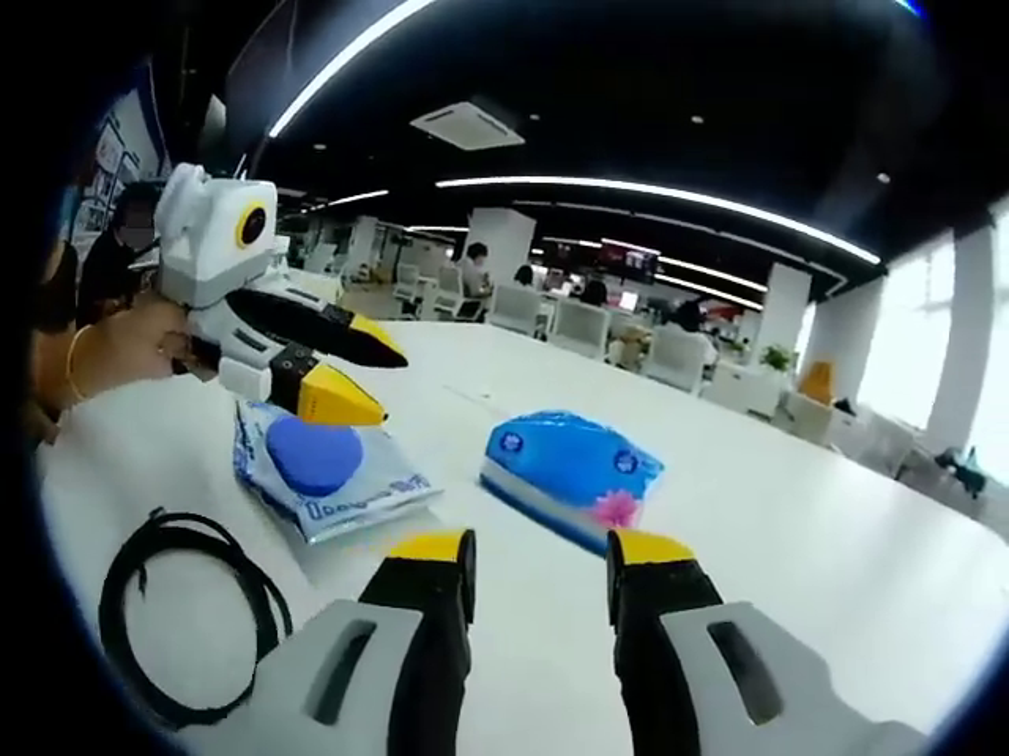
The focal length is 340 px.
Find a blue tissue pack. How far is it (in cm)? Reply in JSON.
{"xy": [562, 468], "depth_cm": 24.4}
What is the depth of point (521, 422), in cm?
26.0
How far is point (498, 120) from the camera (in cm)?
252.2
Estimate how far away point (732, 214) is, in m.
3.408
